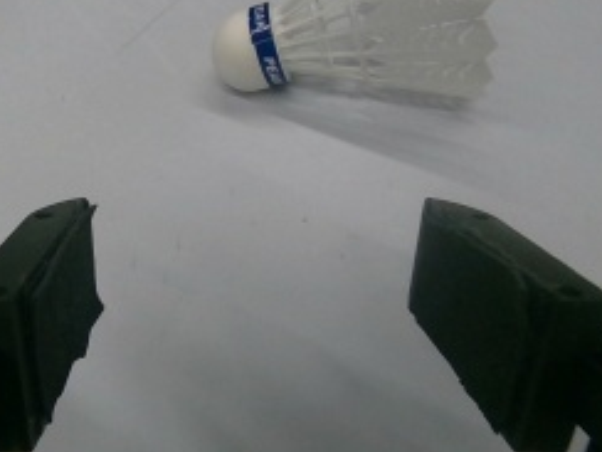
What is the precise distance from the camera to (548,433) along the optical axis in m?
0.079

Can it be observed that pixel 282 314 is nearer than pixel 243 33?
Yes

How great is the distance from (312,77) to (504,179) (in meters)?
0.069

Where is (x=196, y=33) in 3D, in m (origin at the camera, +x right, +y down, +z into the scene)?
(-0.041, -0.075, 0.204)

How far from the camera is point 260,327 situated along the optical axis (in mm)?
131

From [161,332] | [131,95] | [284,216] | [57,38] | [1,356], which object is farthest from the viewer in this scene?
[57,38]

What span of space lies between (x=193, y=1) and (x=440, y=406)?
179 millimetres

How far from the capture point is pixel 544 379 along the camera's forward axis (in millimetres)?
76

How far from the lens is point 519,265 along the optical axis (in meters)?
0.081

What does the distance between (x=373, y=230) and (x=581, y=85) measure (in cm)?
8.9

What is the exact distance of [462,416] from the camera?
4.75 inches

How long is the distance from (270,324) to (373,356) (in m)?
0.025

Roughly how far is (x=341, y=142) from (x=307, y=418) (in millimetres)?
85

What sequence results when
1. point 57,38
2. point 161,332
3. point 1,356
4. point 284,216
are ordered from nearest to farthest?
1. point 1,356
2. point 161,332
3. point 284,216
4. point 57,38

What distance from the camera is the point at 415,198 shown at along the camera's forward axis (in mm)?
156

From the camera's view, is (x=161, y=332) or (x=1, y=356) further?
(x=161, y=332)

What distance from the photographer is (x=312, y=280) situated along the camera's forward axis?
0.139m

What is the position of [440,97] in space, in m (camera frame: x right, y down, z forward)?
(0.043, -0.041, 0.181)

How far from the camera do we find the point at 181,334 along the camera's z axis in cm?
12.9

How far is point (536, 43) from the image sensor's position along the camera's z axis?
0.198 metres

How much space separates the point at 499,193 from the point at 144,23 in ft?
0.479

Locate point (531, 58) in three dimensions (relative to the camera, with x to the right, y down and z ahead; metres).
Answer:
(0.075, -0.056, 0.193)

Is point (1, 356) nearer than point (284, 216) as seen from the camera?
Yes
